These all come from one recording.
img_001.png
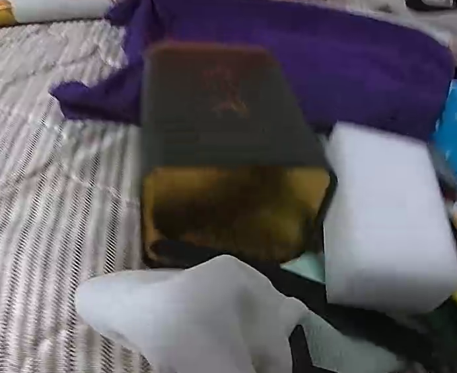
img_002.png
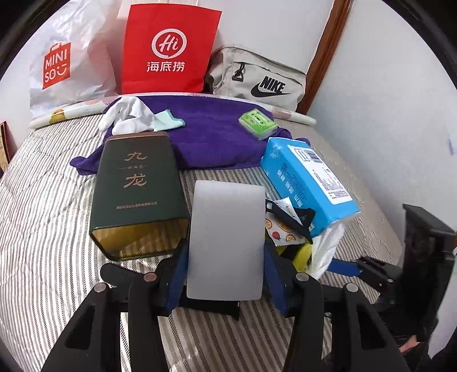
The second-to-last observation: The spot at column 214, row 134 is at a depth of 16.6 cm.
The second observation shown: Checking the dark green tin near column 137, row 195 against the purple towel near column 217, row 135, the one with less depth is the dark green tin.
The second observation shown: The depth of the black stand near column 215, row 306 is 13.9 cm.
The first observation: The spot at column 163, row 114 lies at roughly 17.4 cm from the camera.
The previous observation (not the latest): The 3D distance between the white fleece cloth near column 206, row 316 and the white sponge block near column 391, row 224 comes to 9.0 cm.
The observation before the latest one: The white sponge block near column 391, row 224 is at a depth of 14.8 cm.
